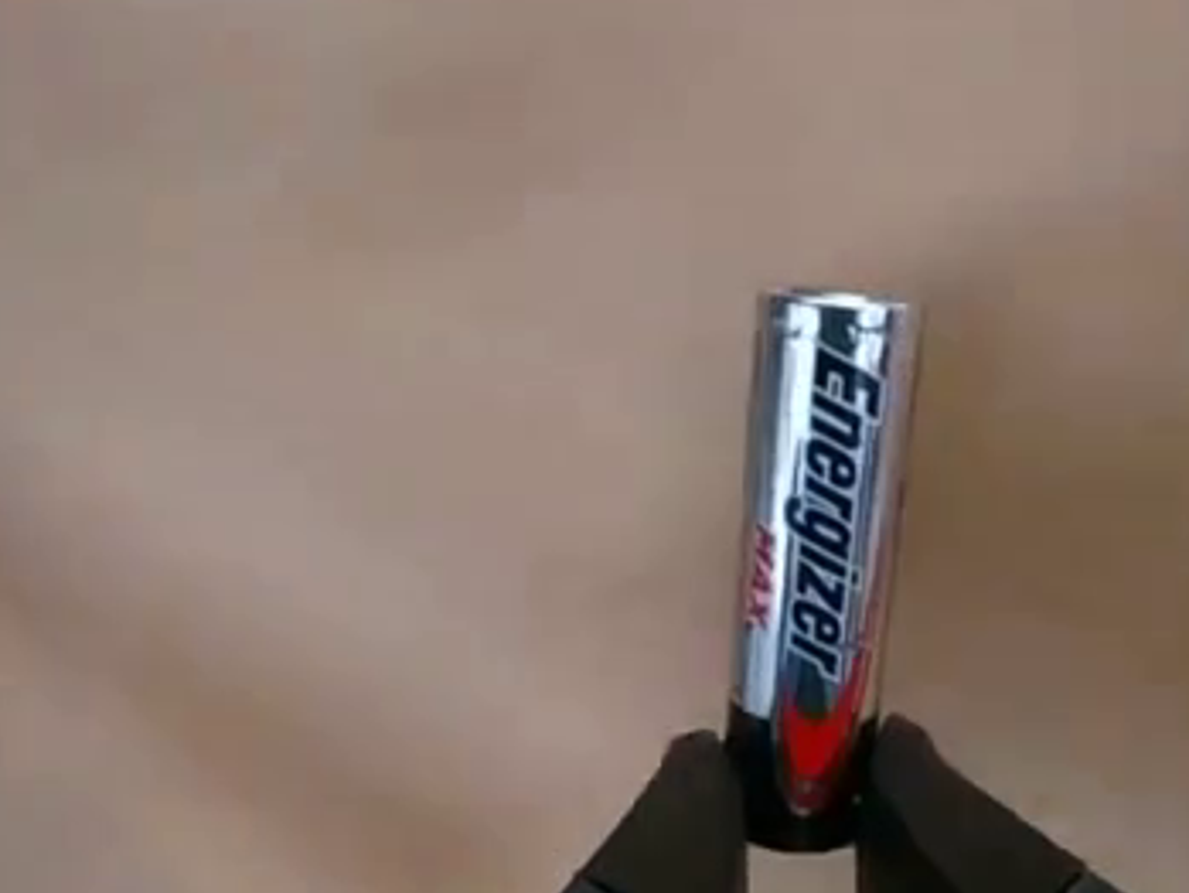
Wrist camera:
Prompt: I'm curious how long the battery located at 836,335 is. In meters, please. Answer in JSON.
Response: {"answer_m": 0.047}

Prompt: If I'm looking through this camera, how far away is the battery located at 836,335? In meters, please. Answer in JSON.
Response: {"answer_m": 0.084}

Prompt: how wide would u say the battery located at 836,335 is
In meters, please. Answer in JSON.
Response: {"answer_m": 0.012}

